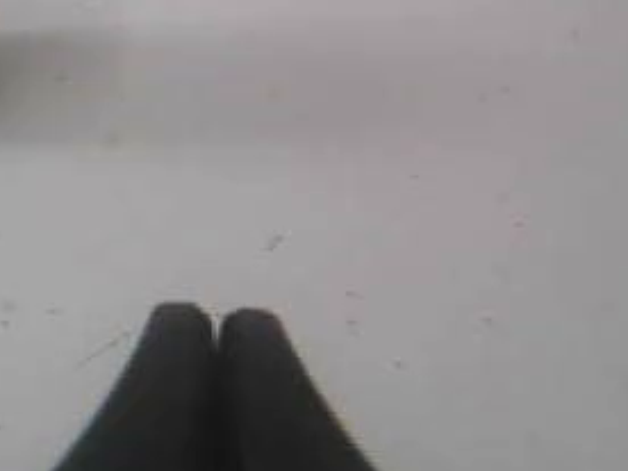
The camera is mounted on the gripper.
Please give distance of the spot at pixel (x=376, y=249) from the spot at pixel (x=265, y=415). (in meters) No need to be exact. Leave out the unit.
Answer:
0.28
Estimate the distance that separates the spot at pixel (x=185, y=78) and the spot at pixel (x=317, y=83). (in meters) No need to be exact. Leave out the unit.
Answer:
0.05
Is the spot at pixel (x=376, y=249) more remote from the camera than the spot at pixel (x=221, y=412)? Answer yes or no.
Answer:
Yes
